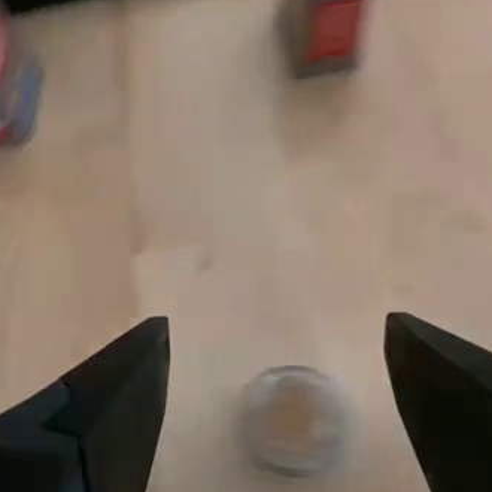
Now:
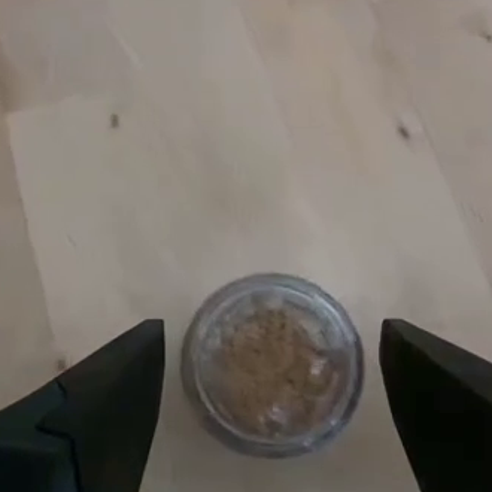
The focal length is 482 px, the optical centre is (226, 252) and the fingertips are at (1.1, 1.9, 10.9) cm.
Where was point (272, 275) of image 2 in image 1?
[297, 366]
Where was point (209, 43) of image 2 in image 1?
[272, 217]
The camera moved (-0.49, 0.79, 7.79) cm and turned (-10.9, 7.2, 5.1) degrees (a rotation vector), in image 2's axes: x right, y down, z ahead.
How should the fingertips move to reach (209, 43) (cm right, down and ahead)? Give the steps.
In image 1: (272, 217)
Lens distortion: small
With the camera's turn undone = (272, 217) rotated by (10.9, -7.2, -5.1) degrees = (204, 121)
Disparity in y = 121 - 43 = 78 px
Pixels from centre = 121 - 252 = -131 px
Depth = (focal length × move down - pixels from centre × move ahead) / disparity = (482 × 0.79 - (-131) × 7.79) / 78 = (380.78 - (-1020.49)) / 78 = 1401.27 / 78 = 18.0 cm
Right of the camera = (x - centre x) × depth / focal length = (209 - 226) × 18.0 / 482 = -0.6 cm
Down from the camera = (y - centre y) × depth / focal length = (43 - 252) × 18.0 / 482 = -7.8 cm
From the fingertips = (right, down, depth) - fingertips = (-0.6, -7.8, 18.0) - (1.1, 1.9, 10.9) = (-1.7, -9.7, 7.1) cm
Between the fingers? no
